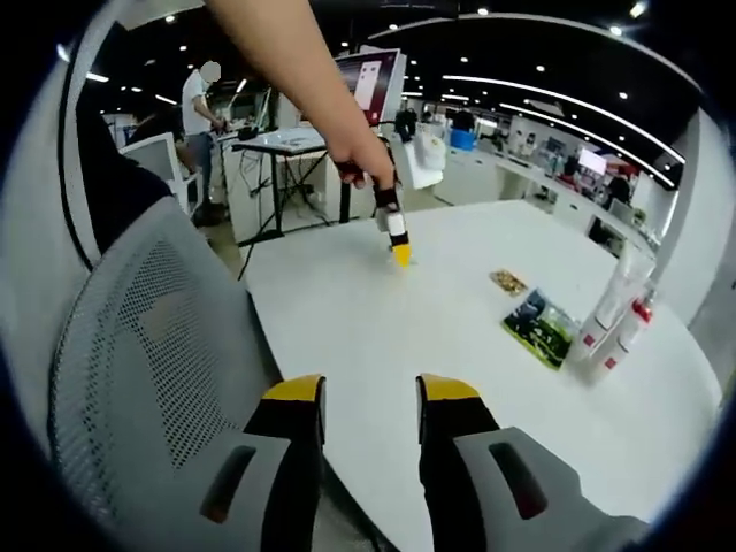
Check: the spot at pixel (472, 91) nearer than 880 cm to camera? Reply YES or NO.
YES
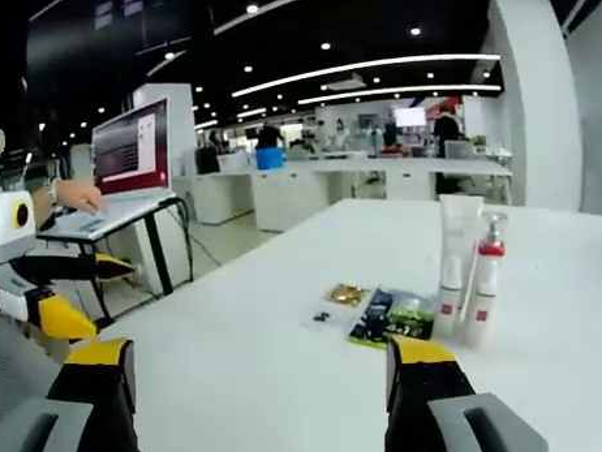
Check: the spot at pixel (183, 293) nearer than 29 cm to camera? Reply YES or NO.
NO
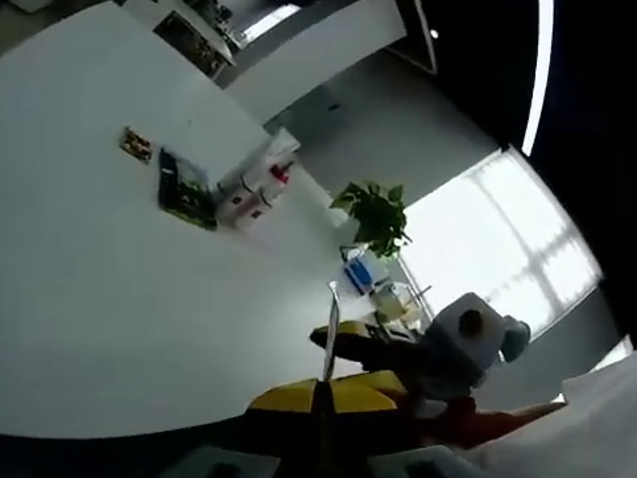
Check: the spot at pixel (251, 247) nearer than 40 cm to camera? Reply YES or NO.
NO
